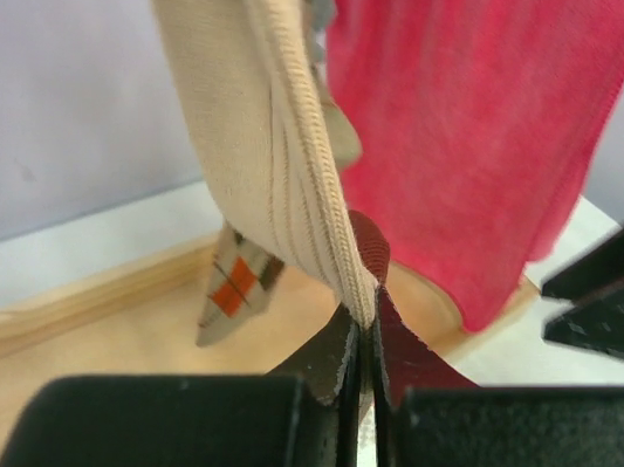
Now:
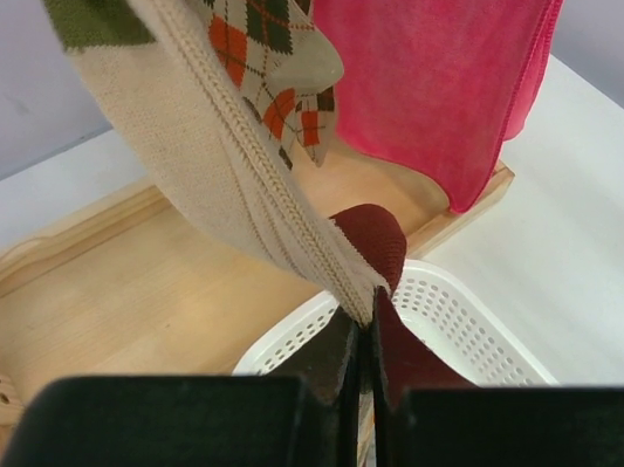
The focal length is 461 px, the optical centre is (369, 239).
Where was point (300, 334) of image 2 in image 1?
hidden
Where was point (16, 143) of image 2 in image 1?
[12, 210]
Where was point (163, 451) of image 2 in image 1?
on the gripper
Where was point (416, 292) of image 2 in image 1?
hidden
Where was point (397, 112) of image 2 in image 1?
[423, 215]
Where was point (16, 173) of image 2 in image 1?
[2, 242]
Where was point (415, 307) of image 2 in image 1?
hidden
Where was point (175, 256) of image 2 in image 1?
[161, 349]
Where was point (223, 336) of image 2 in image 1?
hidden
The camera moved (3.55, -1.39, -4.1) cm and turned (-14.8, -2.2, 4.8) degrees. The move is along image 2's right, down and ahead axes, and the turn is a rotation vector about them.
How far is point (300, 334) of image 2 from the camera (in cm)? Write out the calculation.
Same point in image 1: hidden, so can't triangulate
Depth by eye ≈ 40.3 cm
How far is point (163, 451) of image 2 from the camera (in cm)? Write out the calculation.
Same point in image 1: it moves with the camera, so can't triangulate
Depth by eye ≈ 3.1 cm
